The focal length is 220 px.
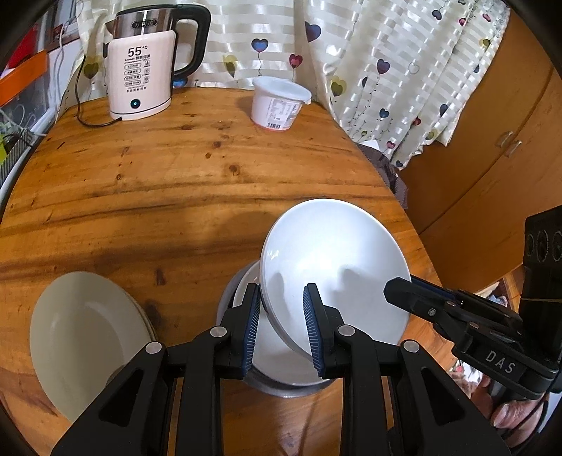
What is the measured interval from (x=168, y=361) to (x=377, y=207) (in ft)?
1.25

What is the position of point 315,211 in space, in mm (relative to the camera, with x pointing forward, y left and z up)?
(146, -25, 16)

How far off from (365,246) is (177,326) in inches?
7.12

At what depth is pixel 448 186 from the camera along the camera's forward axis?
0.74m

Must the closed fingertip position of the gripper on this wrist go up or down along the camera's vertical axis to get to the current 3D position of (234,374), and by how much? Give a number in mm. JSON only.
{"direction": "down", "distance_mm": 17}

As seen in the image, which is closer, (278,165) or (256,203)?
(256,203)

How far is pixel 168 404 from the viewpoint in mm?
49

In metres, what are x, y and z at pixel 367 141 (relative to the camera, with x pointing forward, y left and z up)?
(0.876, -0.411, 0.434)

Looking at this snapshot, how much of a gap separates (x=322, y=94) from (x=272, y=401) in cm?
68.3

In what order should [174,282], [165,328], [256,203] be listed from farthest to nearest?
1. [256,203]
2. [174,282]
3. [165,328]

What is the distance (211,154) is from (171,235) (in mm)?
153

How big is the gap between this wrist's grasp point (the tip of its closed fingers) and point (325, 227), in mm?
58

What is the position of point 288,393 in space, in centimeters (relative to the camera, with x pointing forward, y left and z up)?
(13.7, -0.7, -12.5)

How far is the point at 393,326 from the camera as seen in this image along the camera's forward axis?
12.4cm

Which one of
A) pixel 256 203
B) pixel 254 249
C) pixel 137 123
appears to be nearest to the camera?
pixel 254 249

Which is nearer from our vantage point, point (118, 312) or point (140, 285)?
point (118, 312)

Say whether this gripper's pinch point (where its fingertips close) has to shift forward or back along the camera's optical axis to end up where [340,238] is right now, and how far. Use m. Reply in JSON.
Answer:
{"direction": "forward", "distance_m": 0.031}

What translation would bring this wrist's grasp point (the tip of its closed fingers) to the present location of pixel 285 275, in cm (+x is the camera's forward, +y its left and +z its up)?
(1.5, -0.5, 0.8)

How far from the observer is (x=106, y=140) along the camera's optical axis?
261 mm

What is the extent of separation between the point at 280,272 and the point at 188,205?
166mm

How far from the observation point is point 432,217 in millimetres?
843

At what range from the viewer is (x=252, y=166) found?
1.043 ft

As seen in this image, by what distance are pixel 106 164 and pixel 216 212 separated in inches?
7.98

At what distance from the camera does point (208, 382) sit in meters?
0.05

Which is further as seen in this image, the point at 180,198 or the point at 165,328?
the point at 180,198

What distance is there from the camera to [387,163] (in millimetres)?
759

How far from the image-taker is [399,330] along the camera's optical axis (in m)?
0.12
